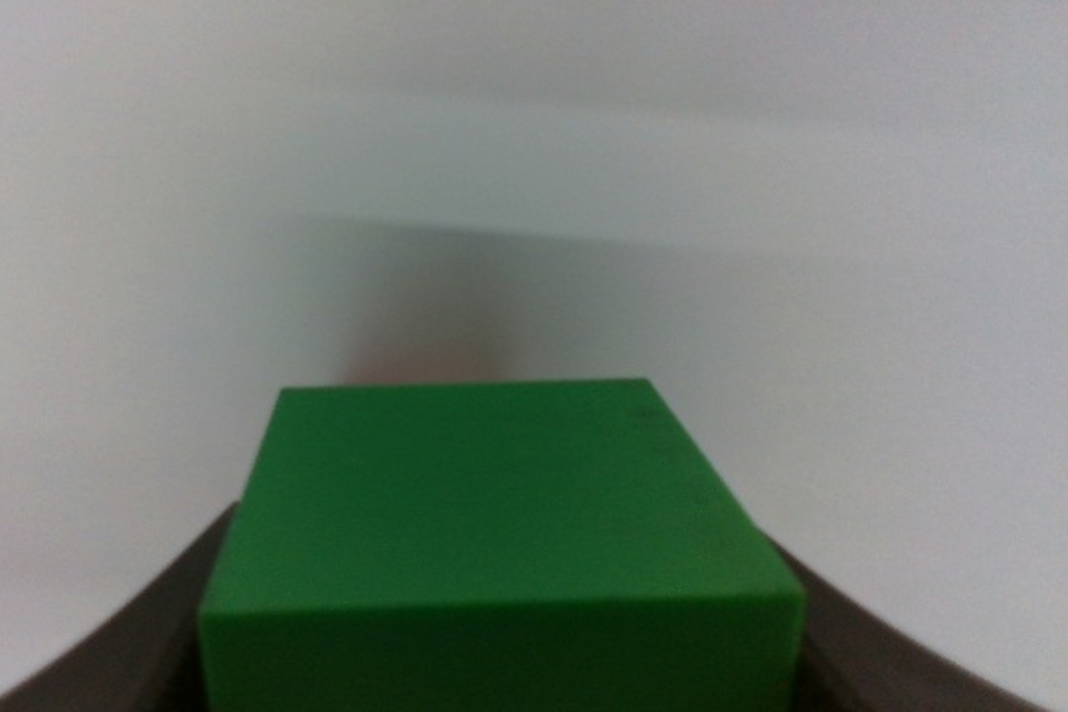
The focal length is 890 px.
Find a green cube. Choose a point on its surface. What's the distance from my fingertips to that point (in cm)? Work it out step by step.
Where the fingertips would meet: at (483, 601), depth ≈ 11.9 cm
Green cube: at (501, 544), depth ≈ 9.5 cm
Forward = object depth − fingertip depth = 9.5 − 11.9 = -2.4 cm
Right of the fingertips ≈ 0.0 cm
Down from the fingertips ≈ -1.2 cm
Straight-line distance = √(forward² + right² + down²) = √((-2.4)² + 0.0² + (-1.2)²) = 2.7 cm
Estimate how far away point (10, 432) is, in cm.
23.0
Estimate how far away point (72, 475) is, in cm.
23.2
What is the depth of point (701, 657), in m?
0.088
